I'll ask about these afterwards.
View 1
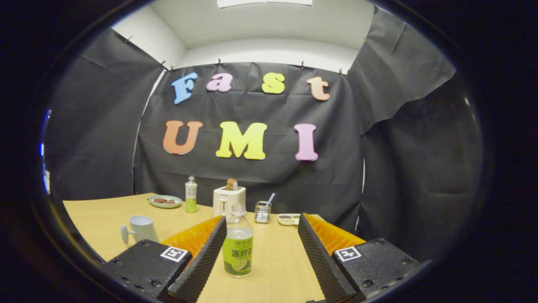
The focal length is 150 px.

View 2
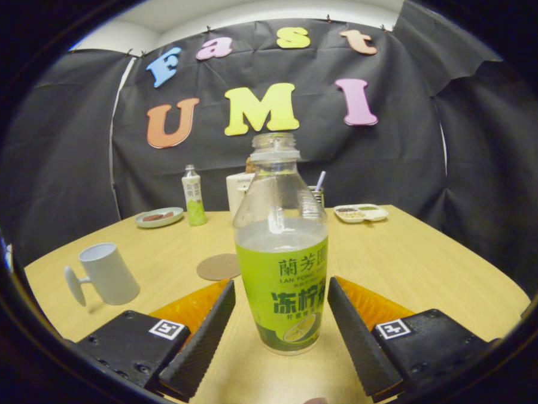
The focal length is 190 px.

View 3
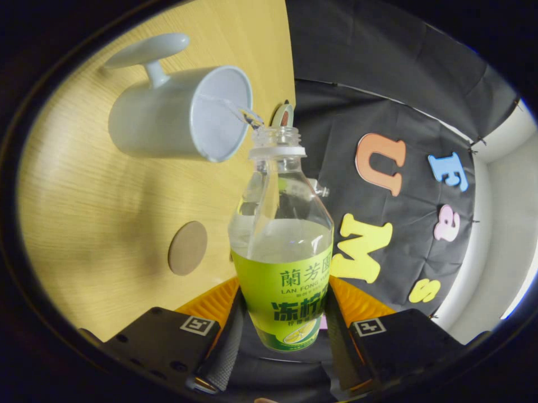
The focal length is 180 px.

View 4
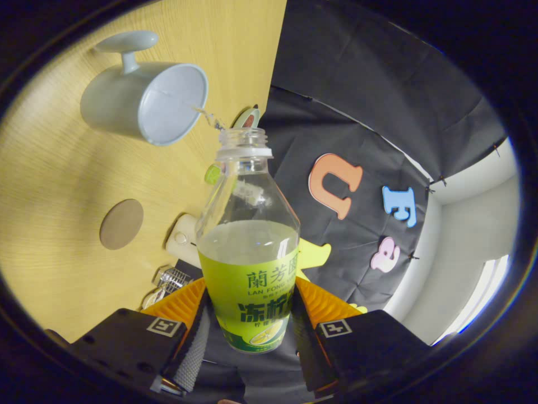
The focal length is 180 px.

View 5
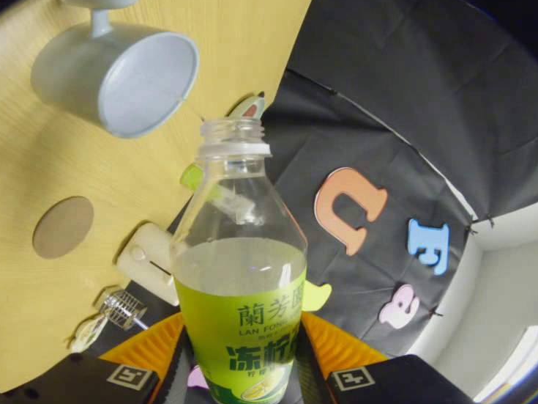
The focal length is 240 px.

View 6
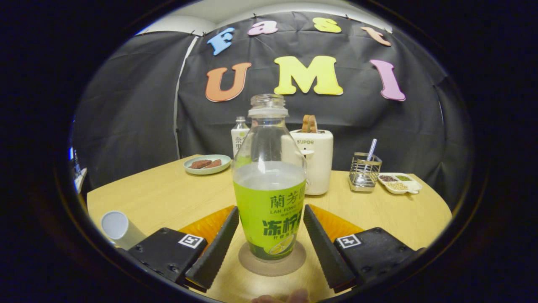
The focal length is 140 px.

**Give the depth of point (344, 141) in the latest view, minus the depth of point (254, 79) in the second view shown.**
-20.2 cm

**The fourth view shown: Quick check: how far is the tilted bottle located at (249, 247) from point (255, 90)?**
69.1 cm

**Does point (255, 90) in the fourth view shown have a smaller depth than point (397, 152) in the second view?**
yes

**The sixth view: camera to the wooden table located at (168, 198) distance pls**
26.3 cm

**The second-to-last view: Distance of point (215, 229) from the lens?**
9.2 cm

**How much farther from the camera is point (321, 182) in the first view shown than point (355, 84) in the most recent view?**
45.7 cm

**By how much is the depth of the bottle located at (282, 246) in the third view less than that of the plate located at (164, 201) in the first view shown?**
56.2 cm

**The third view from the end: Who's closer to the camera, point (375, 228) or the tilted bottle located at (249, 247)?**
the tilted bottle located at (249, 247)

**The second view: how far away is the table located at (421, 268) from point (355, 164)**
57.3 cm

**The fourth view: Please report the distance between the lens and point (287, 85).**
76.8 cm

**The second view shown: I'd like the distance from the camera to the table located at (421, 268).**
23.6 cm

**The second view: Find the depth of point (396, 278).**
22.9 cm

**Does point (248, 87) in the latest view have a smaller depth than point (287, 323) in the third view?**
no

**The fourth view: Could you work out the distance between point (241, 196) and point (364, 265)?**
100.4 cm

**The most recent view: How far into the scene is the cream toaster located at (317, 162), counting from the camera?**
28.8 cm

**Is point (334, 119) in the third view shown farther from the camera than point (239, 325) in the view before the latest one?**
yes

